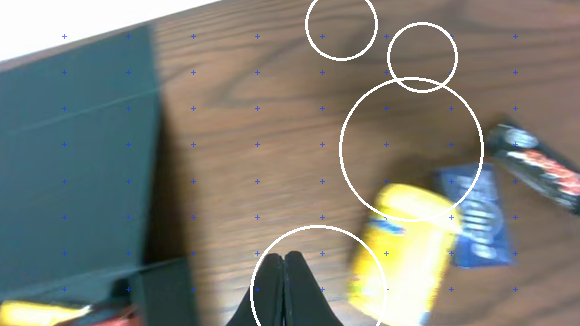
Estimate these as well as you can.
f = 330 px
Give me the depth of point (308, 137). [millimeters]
297
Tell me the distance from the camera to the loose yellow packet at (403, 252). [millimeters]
222
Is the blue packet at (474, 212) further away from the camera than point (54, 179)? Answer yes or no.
No
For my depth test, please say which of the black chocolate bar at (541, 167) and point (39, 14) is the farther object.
point (39, 14)
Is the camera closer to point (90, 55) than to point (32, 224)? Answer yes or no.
No
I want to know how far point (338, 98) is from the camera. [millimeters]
299
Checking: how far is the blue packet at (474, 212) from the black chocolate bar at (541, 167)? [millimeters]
63
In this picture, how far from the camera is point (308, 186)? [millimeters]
290
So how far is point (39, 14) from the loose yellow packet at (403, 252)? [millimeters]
418
